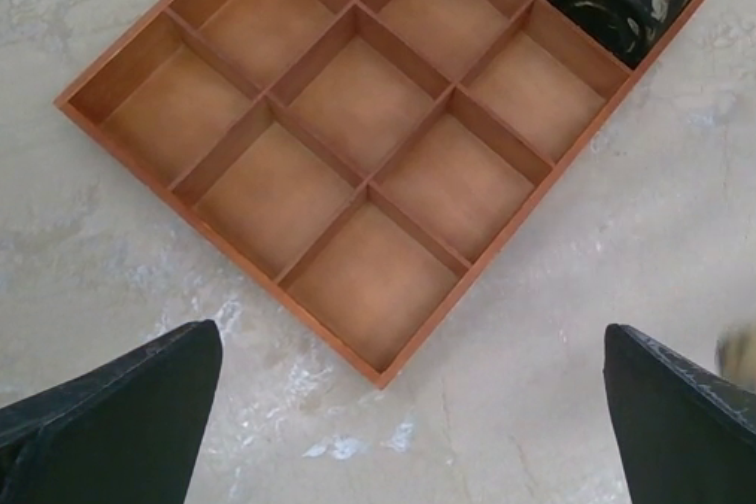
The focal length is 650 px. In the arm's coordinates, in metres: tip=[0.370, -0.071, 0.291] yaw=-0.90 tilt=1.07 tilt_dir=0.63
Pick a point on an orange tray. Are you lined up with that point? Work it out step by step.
Orange tray: at (357, 105)
Where the gripper would land, going straight down: (394, 360)
Offset right in the image ≈ -0.030 m
Offset up in the image ≈ 0.173 m
Image right, in the arm's axes = (cos(yaw), sin(yaw)) = (cos(-0.90), sin(-0.90)) = (0.622, -0.783)
Image up, in the arm's axes = (-sin(yaw), cos(yaw)) = (0.783, 0.622)
Move = offset right × image right + offset up × image up = -0.030 × (0.622, -0.783) + 0.173 × (0.783, 0.622) = (0.117, 0.131) m
Target = tip + move = (0.370, -0.071) + (0.117, 0.131) = (0.487, 0.060) m
Distance to move = √(0.117² + 0.131²) = 0.176 m
Lined up (within 0.02 m)? 0.176 ≥ 0.02, so no
